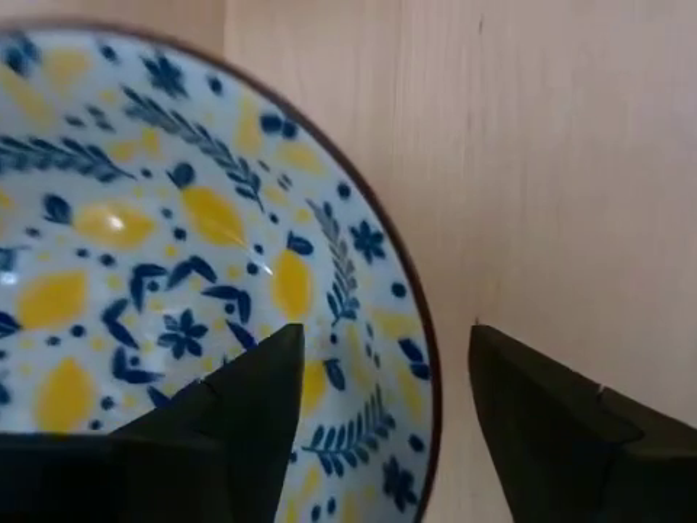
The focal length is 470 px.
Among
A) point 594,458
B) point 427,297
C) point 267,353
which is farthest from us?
point 427,297

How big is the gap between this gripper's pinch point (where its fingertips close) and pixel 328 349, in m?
0.015

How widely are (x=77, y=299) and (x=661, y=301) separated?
160 millimetres

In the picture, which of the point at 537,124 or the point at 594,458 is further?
the point at 537,124

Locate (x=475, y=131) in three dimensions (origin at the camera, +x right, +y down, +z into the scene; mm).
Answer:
(35, -36, 130)

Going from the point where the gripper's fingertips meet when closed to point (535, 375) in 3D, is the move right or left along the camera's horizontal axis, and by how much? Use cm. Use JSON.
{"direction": "right", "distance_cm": 2.3}

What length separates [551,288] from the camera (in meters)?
0.133

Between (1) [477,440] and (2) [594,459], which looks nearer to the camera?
(2) [594,459]

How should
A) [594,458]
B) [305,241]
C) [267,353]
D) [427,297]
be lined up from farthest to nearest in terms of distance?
[427,297] > [305,241] > [267,353] > [594,458]

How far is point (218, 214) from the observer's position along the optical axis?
4.64 inches

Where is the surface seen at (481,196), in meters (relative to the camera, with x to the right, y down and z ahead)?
(0.037, -0.018, 0.132)

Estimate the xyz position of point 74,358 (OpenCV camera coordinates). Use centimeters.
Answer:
(-7.3, 2.6, 12.4)

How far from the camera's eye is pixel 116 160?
11.0cm

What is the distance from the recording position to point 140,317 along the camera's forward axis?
12.5 centimetres

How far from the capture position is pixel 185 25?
131mm

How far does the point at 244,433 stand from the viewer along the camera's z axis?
0.204 ft

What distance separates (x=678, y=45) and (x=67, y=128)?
15.6 cm

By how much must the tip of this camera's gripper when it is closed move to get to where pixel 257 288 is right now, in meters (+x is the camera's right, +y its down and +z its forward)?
(-0.033, -0.013, 0.014)

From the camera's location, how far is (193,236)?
122 mm

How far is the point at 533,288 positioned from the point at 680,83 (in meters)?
0.068

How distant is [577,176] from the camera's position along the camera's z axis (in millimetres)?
130

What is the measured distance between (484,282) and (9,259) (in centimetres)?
12.5

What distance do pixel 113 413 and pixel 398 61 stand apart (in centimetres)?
12.3

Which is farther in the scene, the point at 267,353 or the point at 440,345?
the point at 440,345

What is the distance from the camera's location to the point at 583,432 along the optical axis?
0.211ft

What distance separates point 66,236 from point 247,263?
47 mm

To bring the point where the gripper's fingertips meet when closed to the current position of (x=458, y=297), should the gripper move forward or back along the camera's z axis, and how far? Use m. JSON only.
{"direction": "forward", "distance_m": 0.025}
